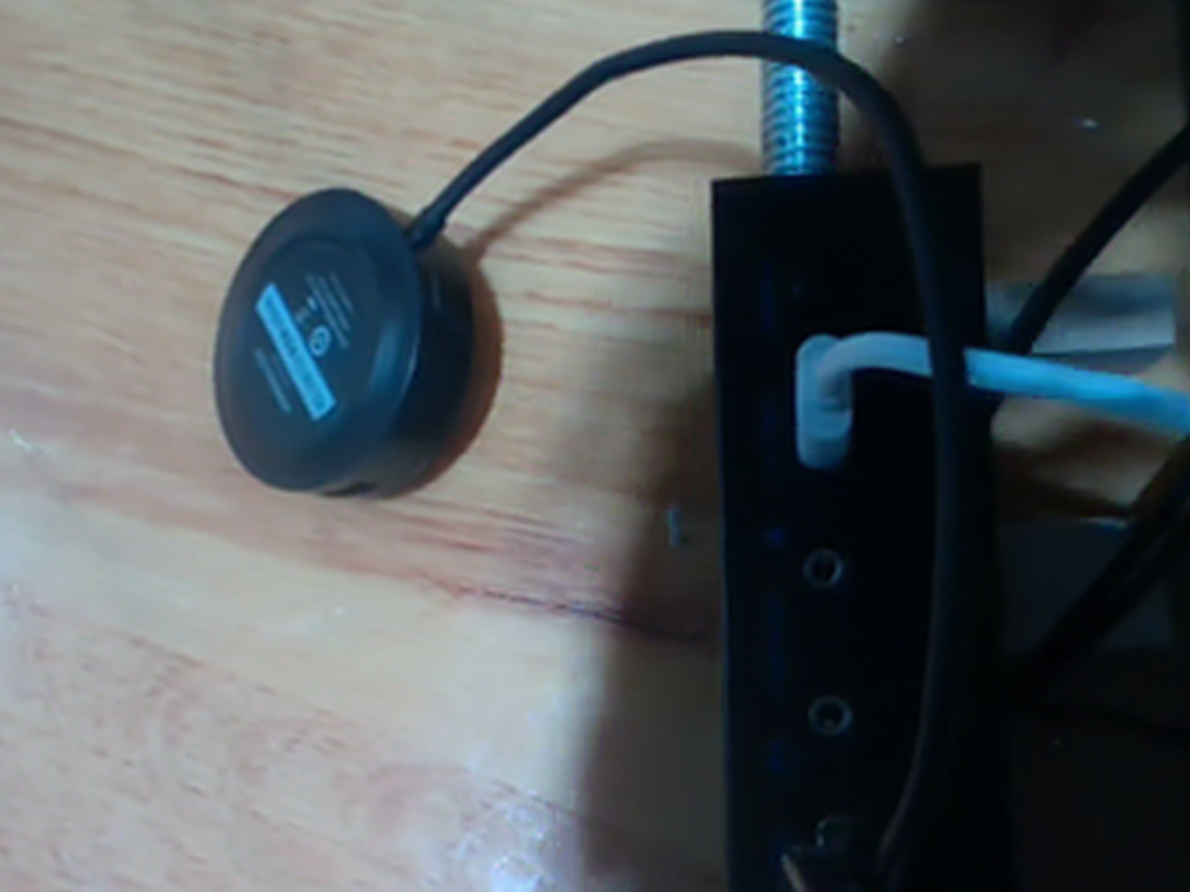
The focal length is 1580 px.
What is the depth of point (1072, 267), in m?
0.296
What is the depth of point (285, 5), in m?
0.354
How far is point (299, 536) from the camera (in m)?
0.335
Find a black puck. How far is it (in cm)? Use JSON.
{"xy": [348, 320], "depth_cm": 30.4}
